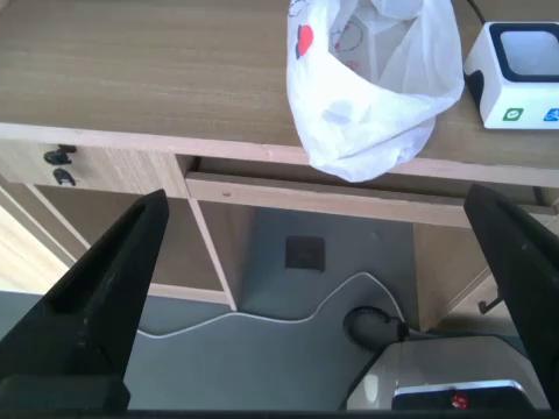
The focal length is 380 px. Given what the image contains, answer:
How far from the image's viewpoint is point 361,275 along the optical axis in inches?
43.39

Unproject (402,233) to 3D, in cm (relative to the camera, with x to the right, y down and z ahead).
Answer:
(37.6, 7.5, 117.7)

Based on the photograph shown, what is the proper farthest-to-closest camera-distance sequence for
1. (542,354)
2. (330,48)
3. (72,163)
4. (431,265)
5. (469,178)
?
(431,265) → (72,163) → (469,178) → (330,48) → (542,354)

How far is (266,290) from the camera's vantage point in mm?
1083

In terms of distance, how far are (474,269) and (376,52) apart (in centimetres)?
44.5

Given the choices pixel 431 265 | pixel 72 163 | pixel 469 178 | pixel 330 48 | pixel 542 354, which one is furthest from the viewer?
pixel 431 265

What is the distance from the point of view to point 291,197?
21.60 inches

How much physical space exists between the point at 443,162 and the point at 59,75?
19.58 inches

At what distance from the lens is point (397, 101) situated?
0.349 meters

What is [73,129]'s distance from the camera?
1.494 feet

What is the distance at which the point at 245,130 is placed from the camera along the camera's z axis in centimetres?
45.1

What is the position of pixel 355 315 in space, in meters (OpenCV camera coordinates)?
(0.206, 0.291, 1.035)

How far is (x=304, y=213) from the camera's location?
1.217 metres

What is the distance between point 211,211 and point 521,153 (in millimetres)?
475

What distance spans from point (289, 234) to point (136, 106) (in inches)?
29.85

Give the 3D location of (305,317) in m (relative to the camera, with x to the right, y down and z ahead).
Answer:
(0.071, 0.295, 1.039)

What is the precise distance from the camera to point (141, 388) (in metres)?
0.956

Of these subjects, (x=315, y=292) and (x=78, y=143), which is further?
(x=315, y=292)

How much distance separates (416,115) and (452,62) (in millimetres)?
129

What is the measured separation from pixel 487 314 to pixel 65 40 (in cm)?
92.0

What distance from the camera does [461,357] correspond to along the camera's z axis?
2.630ft

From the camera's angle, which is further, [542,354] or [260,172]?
[260,172]

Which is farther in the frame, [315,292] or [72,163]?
[315,292]
